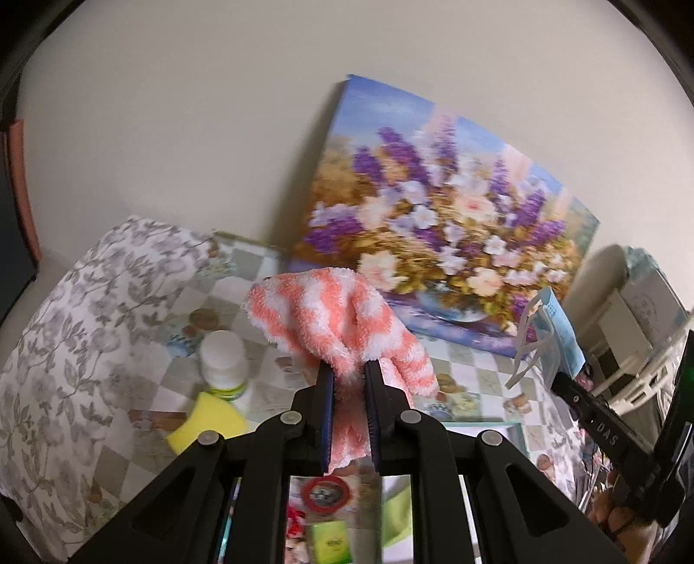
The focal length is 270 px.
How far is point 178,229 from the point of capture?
1.682 feet

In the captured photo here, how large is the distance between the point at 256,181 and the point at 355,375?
0.471 meters

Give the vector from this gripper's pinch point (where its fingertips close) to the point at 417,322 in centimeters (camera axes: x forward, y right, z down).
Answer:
(37.0, 14.0, 1.3)

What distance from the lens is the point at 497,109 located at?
1.036 ft

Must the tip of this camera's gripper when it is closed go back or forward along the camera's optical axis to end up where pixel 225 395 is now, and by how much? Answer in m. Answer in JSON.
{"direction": "forward", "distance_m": 0.163}

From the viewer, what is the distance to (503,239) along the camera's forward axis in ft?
1.364

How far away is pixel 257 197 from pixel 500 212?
0.458 m

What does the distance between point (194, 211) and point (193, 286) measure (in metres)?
0.197

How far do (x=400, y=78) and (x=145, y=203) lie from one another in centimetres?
62.3

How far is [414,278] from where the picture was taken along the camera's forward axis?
0.459m

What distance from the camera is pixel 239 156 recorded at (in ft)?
1.409

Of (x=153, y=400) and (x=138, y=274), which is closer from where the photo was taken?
(x=153, y=400)

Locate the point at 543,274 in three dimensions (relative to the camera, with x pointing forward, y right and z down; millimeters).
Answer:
(443, 412, -49)

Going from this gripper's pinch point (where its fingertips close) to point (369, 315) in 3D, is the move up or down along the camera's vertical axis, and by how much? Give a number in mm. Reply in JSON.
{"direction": "up", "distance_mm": 27}

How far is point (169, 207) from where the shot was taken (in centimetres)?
49.7

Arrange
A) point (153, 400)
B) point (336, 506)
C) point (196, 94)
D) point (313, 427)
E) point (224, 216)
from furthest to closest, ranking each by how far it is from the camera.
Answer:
point (224, 216) → point (196, 94) → point (153, 400) → point (336, 506) → point (313, 427)

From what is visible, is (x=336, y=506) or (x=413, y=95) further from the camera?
(x=413, y=95)

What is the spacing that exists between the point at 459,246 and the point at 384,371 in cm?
38.1

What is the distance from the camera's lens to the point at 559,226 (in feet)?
1.286

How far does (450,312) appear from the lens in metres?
0.488

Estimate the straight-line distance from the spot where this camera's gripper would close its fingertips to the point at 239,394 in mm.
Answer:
241

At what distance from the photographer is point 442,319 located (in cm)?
49.6

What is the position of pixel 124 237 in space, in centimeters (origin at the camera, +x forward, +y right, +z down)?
(44.3, -50.9, -13.9)

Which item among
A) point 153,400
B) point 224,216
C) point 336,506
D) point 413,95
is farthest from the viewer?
point 224,216

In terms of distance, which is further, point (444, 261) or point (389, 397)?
point (444, 261)

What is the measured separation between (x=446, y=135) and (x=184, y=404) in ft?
1.810

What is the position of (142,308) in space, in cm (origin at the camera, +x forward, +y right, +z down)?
(36.0, -34.8, 1.7)
